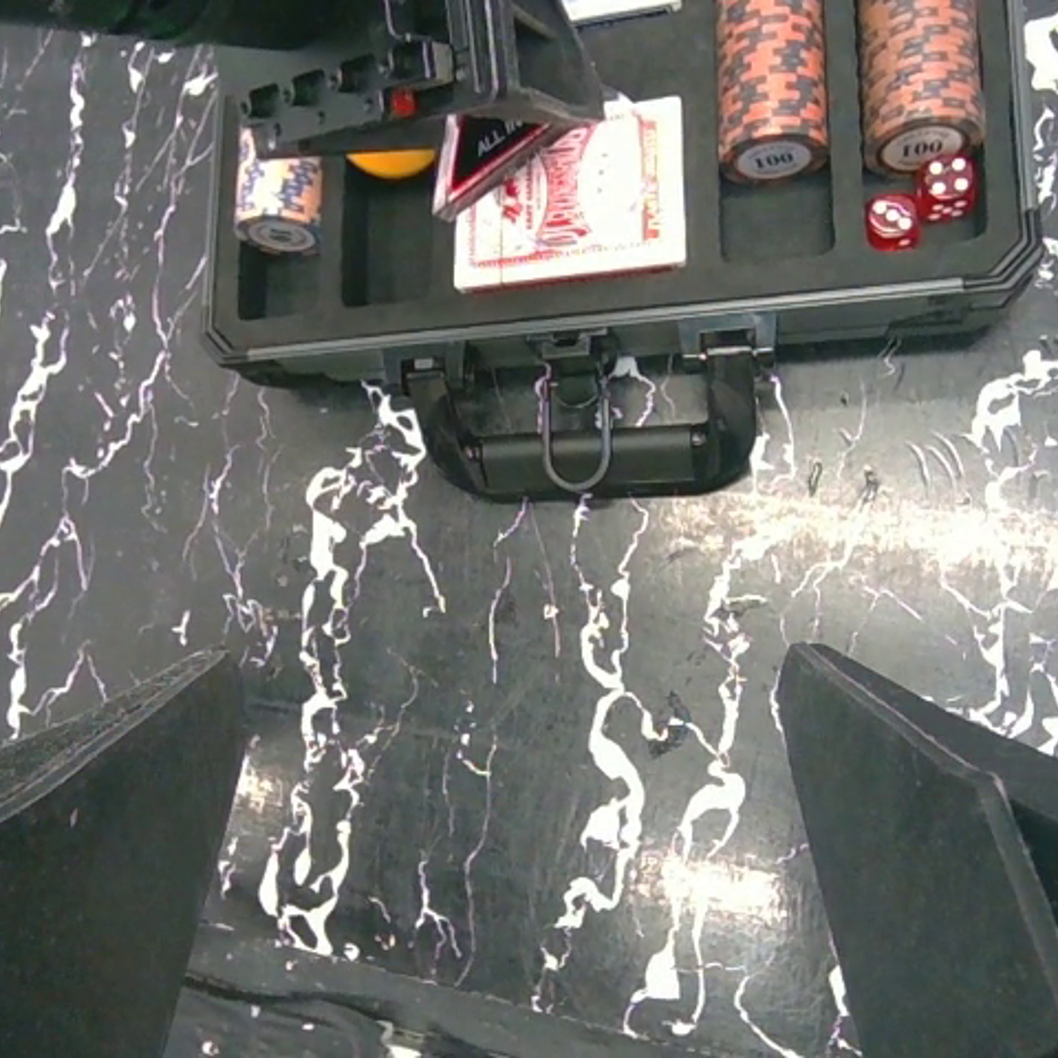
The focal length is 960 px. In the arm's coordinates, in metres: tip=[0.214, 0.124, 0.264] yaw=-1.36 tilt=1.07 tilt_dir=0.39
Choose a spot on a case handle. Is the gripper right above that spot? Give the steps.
Case handle: pixel (651, 461)
Where the gripper would land: (708, 684)
Error right in the image ≈ -0.017 m
Error up in the image ≈ 0.088 m
Image right, in the arm's axes = (cos(yaw), sin(yaw)) = (cos(-1.36), sin(-1.36)) = (0.209, -0.978)
Image up, in the arm's axes = (-sin(yaw), cos(yaw)) = (0.978, 0.209)
Move = error right · image right + error up · image up = -0.017 · (0.209, -0.978) + 0.088 · (0.978, 0.209) = (0.083, 0.035) m
Target = tip + move = (0.214, 0.124) + (0.083, 0.035) = (0.297, 0.159) m
Length of the move = √(0.083² + 0.035²) = 0.090 m
Lined up (within 0.02 m)? 0.090 ≥ 0.02, so no
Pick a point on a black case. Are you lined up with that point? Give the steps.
Black case: pixel (351, 314)
Where the gripper would land: (708, 684)
Error right in the image ≈ -0.133 m
Error up in the image ≈ 0.153 m
Image right, in the arm's axes = (cos(yaw), sin(yaw)) = (cos(-1.36), sin(-1.36)) = (0.209, -0.978)
Image up, in the arm's axes = (-sin(yaw), cos(yaw)) = (0.978, 0.209)
Move = error right · image right + error up · image up = -0.133 · (0.209, -0.978) + 0.153 · (0.978, 0.209) = (0.122, 0.162) m
Target = tip + move = (0.214, 0.124) + (0.122, 0.162) = (0.336, 0.286) m
Length of the move = √(0.122² + 0.162²) = 0.203 m
Lined up (within 0.02 m)? 0.203 ≥ 0.02, so no
